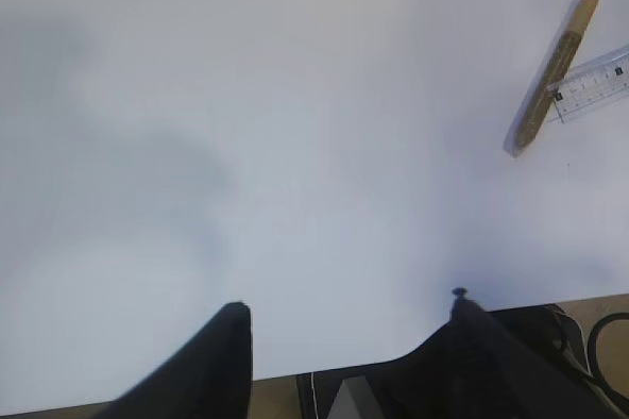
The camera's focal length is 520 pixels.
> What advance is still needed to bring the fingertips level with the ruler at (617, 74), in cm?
about 29.9 cm
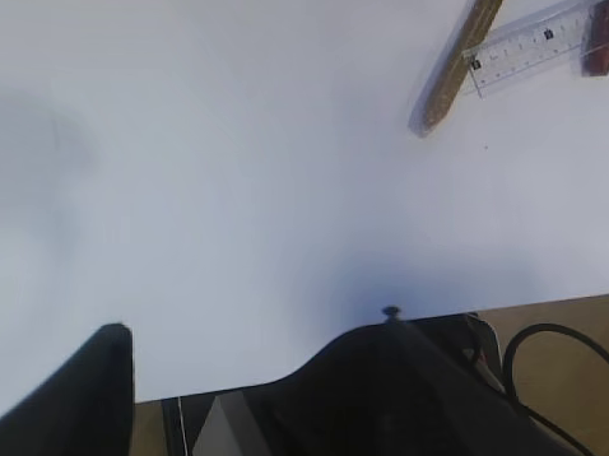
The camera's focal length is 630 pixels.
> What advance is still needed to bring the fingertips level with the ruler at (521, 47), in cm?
about 29.2 cm
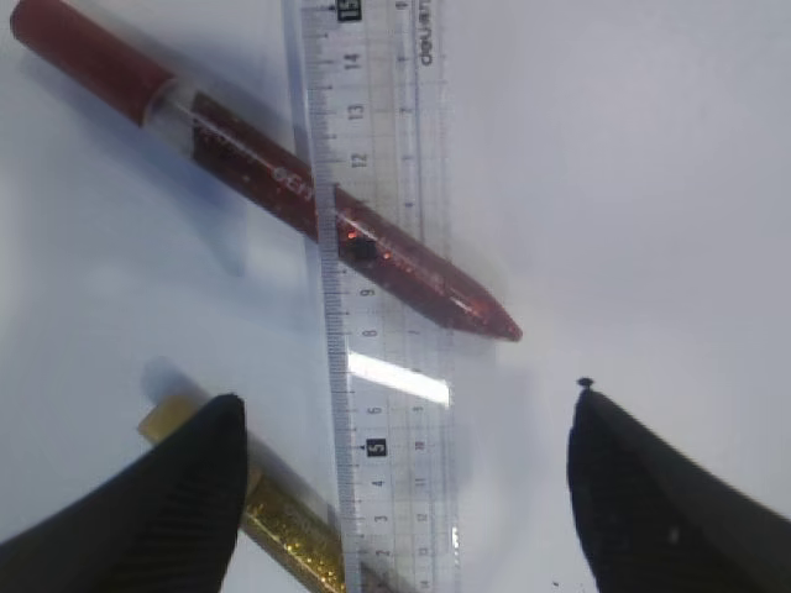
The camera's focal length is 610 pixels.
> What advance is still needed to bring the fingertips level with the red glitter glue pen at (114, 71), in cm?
about 3.0 cm
